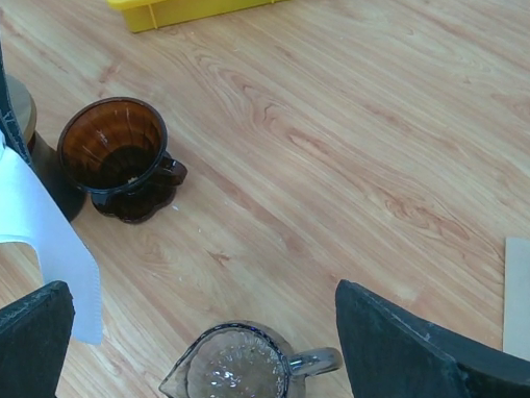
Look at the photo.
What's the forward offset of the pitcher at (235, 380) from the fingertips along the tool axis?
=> ~1.7 in
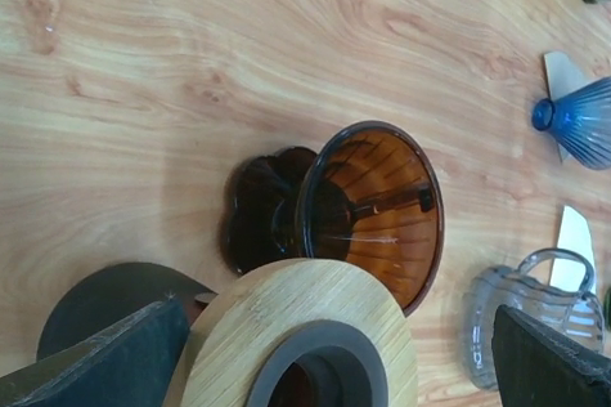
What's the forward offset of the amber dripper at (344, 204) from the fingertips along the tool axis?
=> ~6.0 in
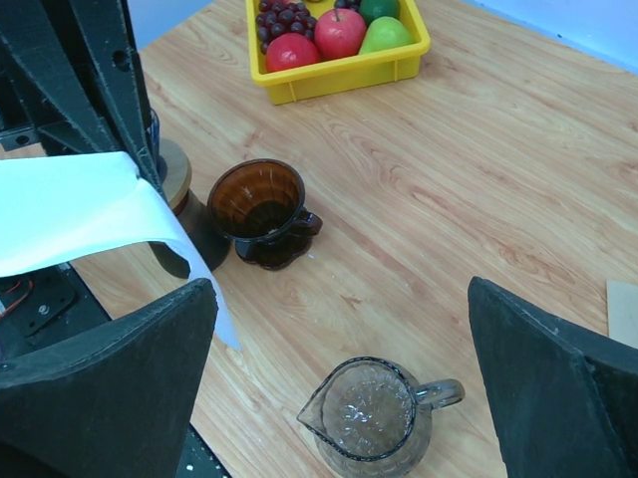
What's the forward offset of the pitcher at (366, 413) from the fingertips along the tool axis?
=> ~0.9 in
